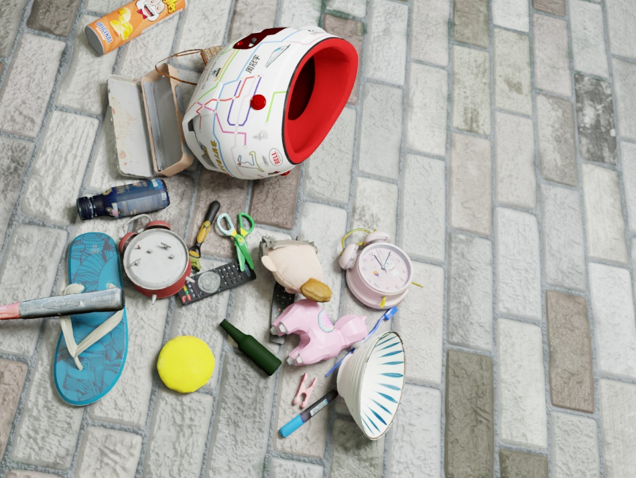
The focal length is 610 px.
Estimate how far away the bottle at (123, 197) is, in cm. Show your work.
Endpoints: (77, 211), (167, 191)
Physical size ~ 16.4 cm
Apparent size = sqrt((167 - 77)**2 + (211 - 191)**2) = 92 px
Depth = focal length * physical size / apparent size = 610 * 16.4 / 92 = 108.7 cm
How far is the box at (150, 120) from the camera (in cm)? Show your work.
Endpoints: (150, 71), (170, 176)
Physical size ~ 19.9 cm
Apparent size = sqrt((170 - 150)**2 + (176 - 71)**2) = 107 px
Depth = focal length * physical size / apparent size = 610 * 19.9 / 107 = 113.4 cm
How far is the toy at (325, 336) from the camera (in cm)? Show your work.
Endpoints: (273, 328), (367, 328)
Physical size ~ 16.2 cm
Apparent size = 367 - 273 = 94 px
Depth = focal length * physical size / apparent size = 610 * 16.2 / 94 = 105.1 cm
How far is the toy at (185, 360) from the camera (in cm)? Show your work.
Endpoints: (156, 363), (215, 363)
Physical size ~ 9.6 cm
Apparent size = 215 - 156 = 59 px
Depth = focal length * physical size / apparent size = 610 * 9.6 / 59 = 99.3 cm
